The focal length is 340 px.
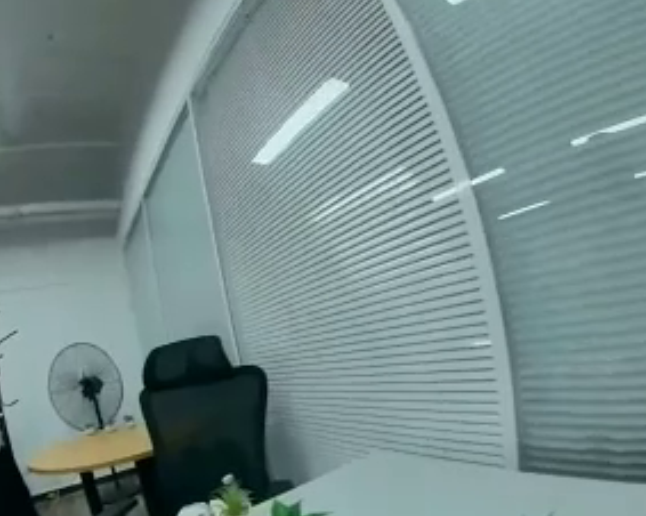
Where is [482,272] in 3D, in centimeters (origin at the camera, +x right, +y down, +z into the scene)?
(30.2, 1.7, 64.7)

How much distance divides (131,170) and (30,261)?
1.463 metres

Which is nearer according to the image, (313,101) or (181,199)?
(313,101)

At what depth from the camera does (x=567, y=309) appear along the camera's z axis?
0.540 metres

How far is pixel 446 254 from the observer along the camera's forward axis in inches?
28.42

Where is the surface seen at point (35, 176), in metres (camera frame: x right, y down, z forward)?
(-2.644, -0.959, 2.754)

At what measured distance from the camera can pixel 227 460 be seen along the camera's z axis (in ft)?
3.388

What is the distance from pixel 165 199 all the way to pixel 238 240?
40.36 inches

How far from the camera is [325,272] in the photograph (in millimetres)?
1004

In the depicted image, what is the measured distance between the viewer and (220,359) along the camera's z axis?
1.129 metres

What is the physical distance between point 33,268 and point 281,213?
3174 millimetres

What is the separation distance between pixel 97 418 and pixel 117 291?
4.433ft

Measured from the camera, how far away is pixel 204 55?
1520 millimetres

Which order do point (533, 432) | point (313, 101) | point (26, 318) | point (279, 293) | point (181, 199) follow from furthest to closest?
point (26, 318)
point (181, 199)
point (279, 293)
point (313, 101)
point (533, 432)

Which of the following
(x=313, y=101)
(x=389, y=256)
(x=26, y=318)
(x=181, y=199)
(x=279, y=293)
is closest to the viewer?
(x=389, y=256)

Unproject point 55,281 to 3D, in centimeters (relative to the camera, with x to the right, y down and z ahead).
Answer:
(-262.9, 7.8, 289.9)

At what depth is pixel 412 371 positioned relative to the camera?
767 mm

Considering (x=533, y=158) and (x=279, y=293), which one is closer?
(x=533, y=158)

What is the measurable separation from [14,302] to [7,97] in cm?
187.3

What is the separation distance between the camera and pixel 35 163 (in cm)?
263.2

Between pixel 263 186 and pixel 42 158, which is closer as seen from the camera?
pixel 263 186

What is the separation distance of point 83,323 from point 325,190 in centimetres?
311.2

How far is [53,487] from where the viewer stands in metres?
2.131
